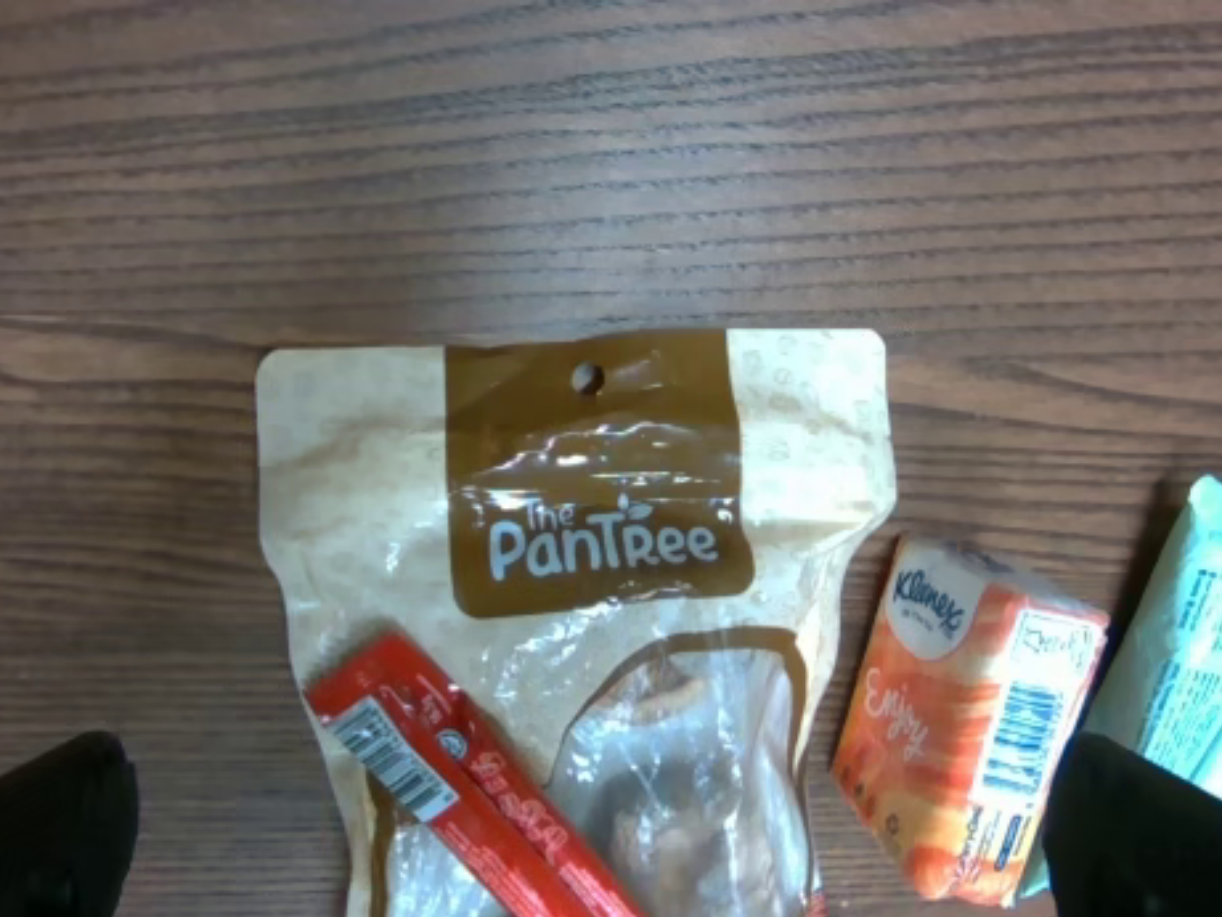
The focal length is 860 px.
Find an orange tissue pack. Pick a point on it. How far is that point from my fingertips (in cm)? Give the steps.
Where the fingertips would meet: pixel (569, 784), depth: about 9.5 cm
Orange tissue pack: pixel (984, 640), depth: about 19.0 cm
Ahead = object depth - fingertip depth = 19.0 - 9.5 = 9.5 cm
Right of the fingertips: about 9.1 cm
Down from the fingertips: about 0.2 cm
Distance = sqrt(ahead^2 + right^2 + down^2) = sqrt(9.5^2 + 9.1^2 + 0.2^2) = 13.2 cm
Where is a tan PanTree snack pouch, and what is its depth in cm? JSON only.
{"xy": [584, 507], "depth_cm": 20.2}
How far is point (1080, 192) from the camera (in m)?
0.222
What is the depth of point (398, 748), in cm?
19.9
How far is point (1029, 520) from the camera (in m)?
0.239
